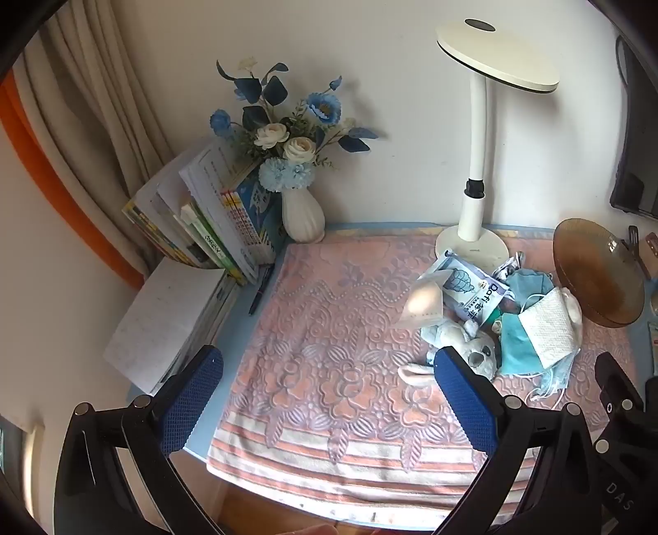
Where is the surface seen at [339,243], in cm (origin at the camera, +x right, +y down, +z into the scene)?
(2.8, -6.6, 53.4)

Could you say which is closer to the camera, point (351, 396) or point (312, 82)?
point (351, 396)

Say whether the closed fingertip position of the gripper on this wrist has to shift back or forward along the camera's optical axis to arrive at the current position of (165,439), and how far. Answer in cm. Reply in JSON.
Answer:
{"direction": "back", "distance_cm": 7.5}

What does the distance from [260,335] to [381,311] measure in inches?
8.39

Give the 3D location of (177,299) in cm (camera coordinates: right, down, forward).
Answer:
(-30.7, 5.1, 45.8)

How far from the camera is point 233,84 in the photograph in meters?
0.390

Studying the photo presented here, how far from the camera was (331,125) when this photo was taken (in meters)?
0.423

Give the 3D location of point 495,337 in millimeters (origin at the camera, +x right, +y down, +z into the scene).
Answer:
(260, 97, 317)

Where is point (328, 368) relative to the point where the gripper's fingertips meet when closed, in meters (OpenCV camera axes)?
(0.004, 0.107, 0.234)

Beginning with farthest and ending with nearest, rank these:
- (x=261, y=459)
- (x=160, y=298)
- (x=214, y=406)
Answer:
(x=160, y=298), (x=214, y=406), (x=261, y=459)

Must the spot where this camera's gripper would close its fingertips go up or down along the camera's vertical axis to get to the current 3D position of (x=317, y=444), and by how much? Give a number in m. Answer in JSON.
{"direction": "down", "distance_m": 0.196}

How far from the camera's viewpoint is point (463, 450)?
0.766 ft

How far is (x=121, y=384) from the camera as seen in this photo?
0.405 m

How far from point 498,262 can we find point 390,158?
29.1 cm

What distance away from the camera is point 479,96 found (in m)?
0.257

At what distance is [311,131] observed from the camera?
0.397 metres

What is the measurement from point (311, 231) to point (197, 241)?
0.790ft

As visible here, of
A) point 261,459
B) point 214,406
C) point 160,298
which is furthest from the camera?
point 160,298

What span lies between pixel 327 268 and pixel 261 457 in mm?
356

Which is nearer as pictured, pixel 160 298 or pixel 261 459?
pixel 261 459

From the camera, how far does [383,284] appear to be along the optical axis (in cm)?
44.2

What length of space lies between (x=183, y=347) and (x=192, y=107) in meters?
0.524

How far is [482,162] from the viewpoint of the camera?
0.338 metres

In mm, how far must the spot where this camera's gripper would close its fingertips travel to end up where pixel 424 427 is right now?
255

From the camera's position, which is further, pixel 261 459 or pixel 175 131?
pixel 175 131

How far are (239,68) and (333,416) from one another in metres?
0.515

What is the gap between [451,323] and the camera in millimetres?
322
